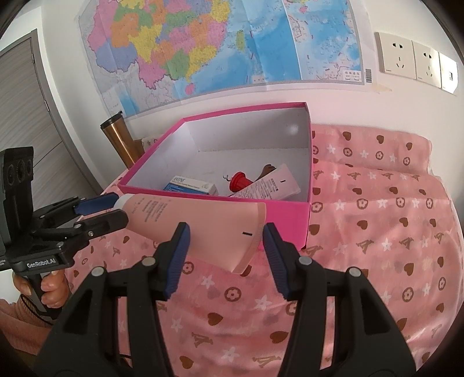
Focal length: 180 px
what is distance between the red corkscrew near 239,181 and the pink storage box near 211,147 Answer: 20.1 centimeters.
